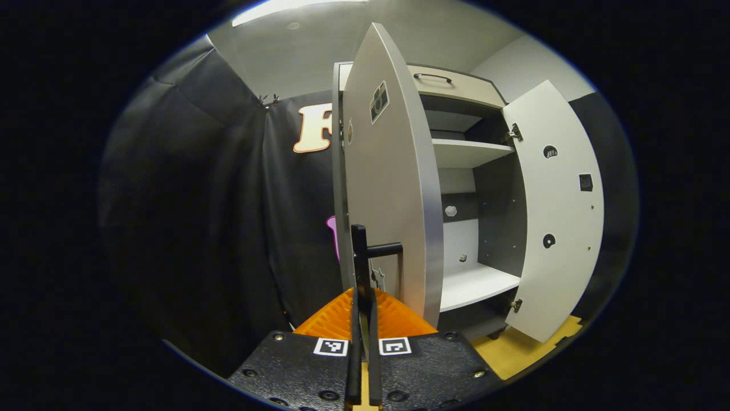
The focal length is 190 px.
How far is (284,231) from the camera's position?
69.5cm

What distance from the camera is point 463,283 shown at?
0.456 metres

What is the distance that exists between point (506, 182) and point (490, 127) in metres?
0.203

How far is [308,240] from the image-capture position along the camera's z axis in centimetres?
70.1

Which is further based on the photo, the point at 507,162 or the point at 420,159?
the point at 507,162

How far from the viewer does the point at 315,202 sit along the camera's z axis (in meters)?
0.698

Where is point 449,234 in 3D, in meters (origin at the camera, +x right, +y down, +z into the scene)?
(0.294, 0.105, 0.578)

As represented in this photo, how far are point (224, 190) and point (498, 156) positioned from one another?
0.879 metres

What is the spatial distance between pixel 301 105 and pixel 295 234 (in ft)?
2.180

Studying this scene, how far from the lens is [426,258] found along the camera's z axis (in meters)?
0.098

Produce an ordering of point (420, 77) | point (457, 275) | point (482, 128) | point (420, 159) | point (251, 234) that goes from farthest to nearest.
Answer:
point (251, 234) > point (457, 275) > point (482, 128) > point (420, 77) > point (420, 159)

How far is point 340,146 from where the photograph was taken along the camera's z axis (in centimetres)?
33.1

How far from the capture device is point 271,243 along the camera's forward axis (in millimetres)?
692

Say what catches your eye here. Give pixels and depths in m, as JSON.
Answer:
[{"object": "door handle", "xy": [360, 257], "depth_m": 0.110}]

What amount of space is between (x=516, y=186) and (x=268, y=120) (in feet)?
3.380

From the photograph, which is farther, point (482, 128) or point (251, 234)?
point (251, 234)

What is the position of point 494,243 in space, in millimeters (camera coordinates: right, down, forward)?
(442, 135, 492)

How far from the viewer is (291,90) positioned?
0.723m
